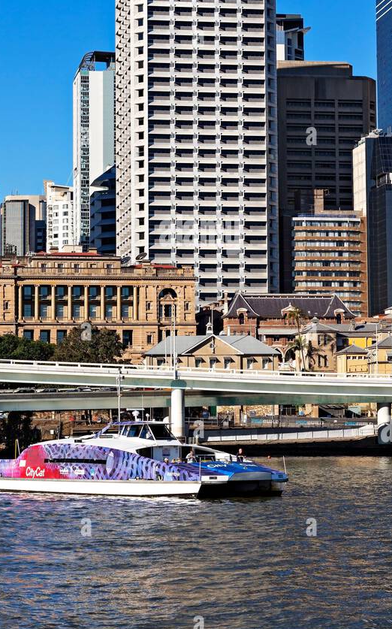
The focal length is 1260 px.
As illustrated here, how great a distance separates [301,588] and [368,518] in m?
23.4

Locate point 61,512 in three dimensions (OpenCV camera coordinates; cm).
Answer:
(-841, 1239, 7964)

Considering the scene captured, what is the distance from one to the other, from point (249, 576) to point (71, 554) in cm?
1091

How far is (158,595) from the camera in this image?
1954 inches

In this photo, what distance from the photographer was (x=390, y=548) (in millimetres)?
61442

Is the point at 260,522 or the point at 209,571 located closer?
the point at 209,571

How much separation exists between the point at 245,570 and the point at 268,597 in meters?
6.45

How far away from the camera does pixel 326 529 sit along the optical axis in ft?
224

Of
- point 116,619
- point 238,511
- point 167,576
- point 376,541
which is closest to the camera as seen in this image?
point 116,619

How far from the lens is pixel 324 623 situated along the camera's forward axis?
4424 centimetres

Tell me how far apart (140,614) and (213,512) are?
108ft

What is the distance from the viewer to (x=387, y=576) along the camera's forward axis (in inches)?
2111

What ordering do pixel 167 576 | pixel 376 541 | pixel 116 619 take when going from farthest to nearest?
pixel 376 541
pixel 167 576
pixel 116 619

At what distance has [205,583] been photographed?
52360mm

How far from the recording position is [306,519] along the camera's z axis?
73257 mm

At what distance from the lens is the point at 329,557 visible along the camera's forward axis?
58.2m

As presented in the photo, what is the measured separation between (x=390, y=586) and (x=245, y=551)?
10.7m

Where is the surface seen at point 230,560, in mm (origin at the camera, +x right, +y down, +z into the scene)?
(1555, 11204, 57802)

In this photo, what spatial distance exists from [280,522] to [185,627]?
28804 mm

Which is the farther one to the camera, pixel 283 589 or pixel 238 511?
pixel 238 511

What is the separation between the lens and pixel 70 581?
53.4 m

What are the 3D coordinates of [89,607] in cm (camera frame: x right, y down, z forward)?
(-398, 1098, 4771)

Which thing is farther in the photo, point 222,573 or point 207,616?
point 222,573
